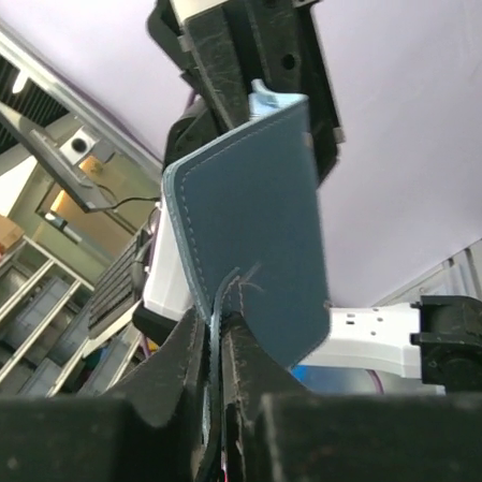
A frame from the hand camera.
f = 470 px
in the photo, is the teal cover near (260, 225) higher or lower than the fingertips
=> higher
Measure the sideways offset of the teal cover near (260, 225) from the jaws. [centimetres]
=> 1.6 centimetres to the right
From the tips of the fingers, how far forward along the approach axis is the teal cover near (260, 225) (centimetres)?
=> ~2.4 centimetres
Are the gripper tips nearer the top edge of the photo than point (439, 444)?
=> yes
